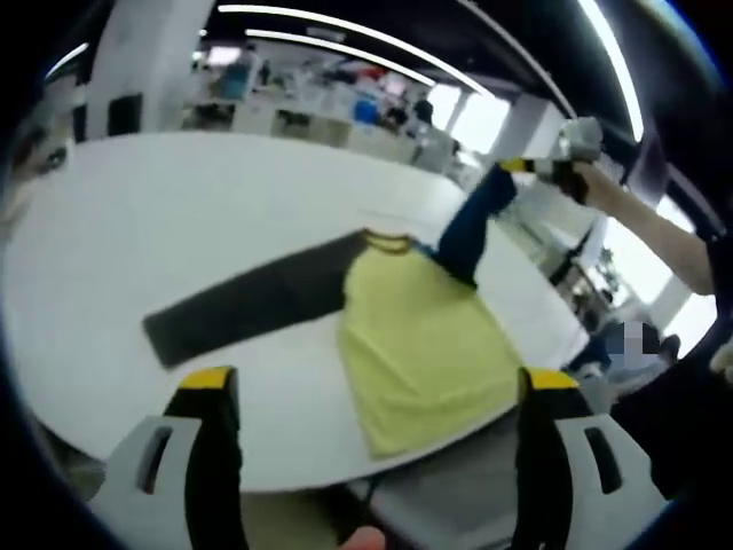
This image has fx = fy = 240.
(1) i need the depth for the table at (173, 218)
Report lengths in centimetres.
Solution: I'd say 36.2 centimetres.
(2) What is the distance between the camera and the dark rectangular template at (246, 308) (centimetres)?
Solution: About 30.6 centimetres.
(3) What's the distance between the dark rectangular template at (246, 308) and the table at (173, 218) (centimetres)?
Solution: About 28.6 centimetres apart.
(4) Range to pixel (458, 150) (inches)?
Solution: I'd say 120.2 inches.
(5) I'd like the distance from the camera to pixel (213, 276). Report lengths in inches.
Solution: The depth is 12.5 inches.
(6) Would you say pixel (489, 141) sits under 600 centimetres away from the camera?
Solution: yes
